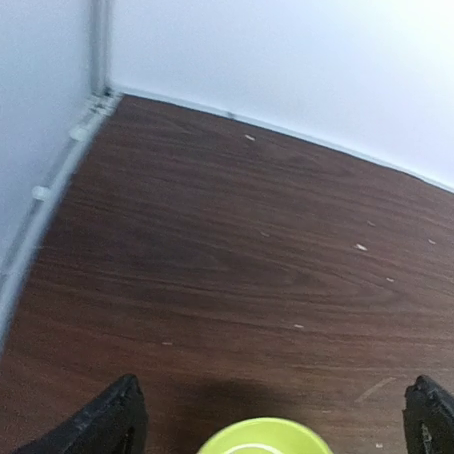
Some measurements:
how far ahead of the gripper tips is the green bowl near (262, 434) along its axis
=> Looks like 7.5 cm.
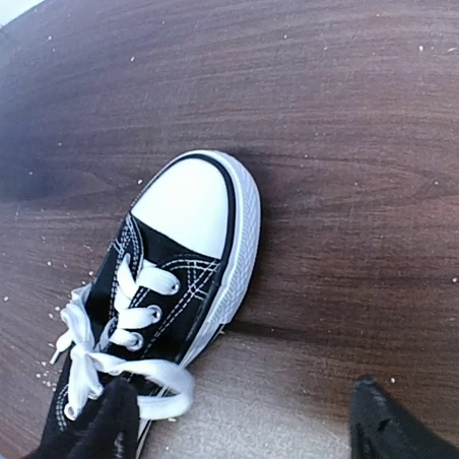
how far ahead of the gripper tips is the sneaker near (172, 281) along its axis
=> Looks like 7.0 cm.
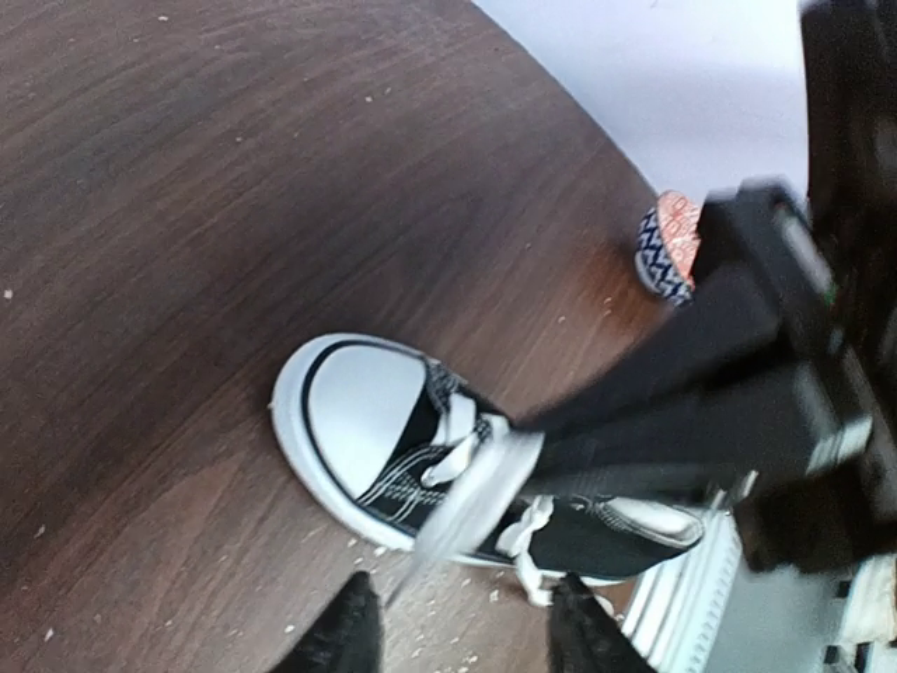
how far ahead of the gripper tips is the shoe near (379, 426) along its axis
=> Looks like 10.3 cm.
